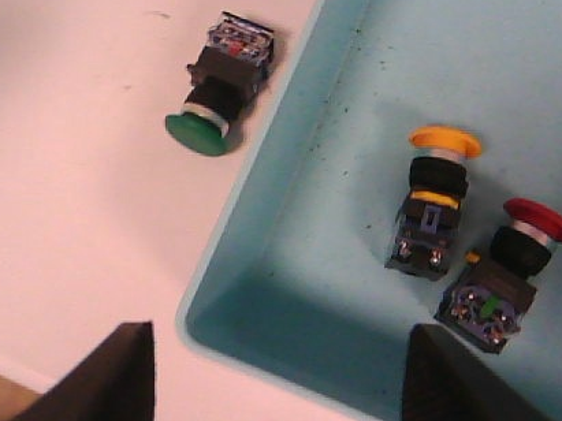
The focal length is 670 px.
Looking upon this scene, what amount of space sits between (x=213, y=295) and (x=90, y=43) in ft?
0.65

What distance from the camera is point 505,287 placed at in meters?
0.33

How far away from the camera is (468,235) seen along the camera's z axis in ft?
1.23

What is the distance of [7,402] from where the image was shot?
1.10 m

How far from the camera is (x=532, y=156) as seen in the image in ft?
1.26

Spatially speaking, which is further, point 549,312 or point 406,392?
point 549,312

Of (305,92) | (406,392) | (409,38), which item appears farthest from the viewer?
(409,38)

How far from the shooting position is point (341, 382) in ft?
1.17

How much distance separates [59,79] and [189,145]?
9.3cm

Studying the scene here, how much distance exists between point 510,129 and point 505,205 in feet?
0.19

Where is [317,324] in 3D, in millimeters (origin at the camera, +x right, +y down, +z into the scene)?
(20, 62, 364)

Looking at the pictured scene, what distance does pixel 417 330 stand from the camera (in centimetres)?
11.2

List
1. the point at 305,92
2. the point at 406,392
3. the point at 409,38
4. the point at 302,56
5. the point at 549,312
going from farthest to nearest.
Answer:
1. the point at 409,38
2. the point at 549,312
3. the point at 305,92
4. the point at 302,56
5. the point at 406,392

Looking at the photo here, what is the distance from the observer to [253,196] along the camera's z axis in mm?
307

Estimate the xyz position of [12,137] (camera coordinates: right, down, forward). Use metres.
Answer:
(-0.157, -0.043, 0.396)

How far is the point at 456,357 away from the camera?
10.0cm

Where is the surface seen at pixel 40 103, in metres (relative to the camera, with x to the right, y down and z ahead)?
(-0.143, -0.064, 0.401)

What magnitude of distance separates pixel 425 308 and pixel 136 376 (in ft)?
0.94

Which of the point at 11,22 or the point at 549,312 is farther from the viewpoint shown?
the point at 11,22

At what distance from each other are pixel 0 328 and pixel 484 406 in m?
0.34

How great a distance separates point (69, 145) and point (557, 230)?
0.27 meters

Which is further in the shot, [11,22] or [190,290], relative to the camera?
[11,22]

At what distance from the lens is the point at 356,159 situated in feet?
1.27
